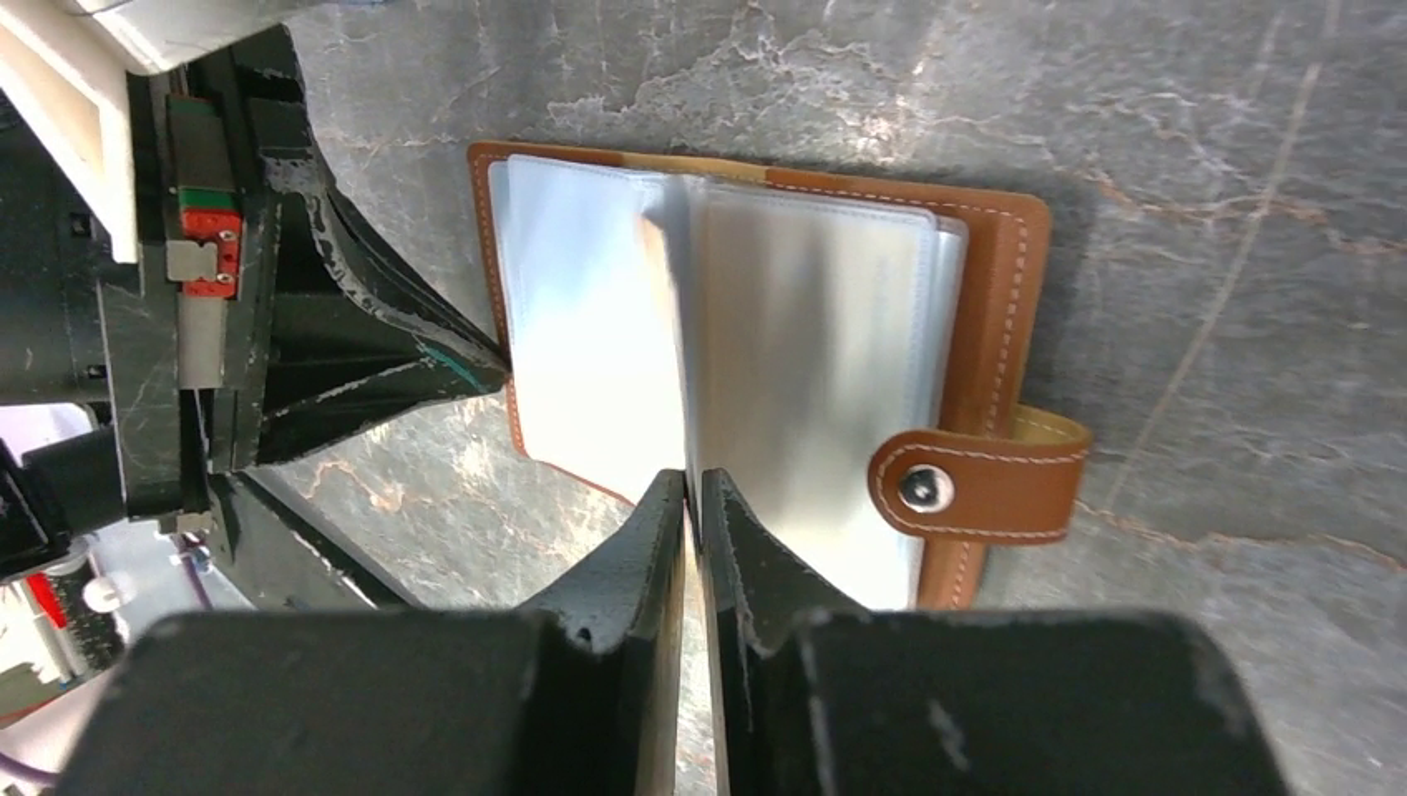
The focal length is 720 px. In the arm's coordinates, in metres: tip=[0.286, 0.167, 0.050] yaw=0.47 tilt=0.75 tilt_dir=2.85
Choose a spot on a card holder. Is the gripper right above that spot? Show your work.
Card holder: pixel (969, 480)
Going straight down, the gripper lands at: (768, 430)
Offset right in the picture ≈ 0.051 m
Offset up in the picture ≈ 0.010 m, after correcting for the viewing angle (in raw pixels, the point is below the landing spot)
Picture right, in the arm's axes = (cos(yaw), sin(yaw)) = (cos(0.47), sin(0.47)) = (0.892, 0.453)
Picture up, in the arm's axes = (-sin(yaw), cos(yaw)) = (-0.453, 0.892)
Move = offset right * picture right + offset up * picture up = 0.051 * (0.892, 0.453) + 0.010 * (-0.453, 0.892) = (0.041, 0.032) m
Target = tip + move = (0.286, 0.167) + (0.041, 0.032) = (0.327, 0.199) m
Length of the move = sqrt(0.041^2 + 0.032^2) = 0.052 m
Lined up (within 0.02 m)? 0.052 >= 0.02, so no
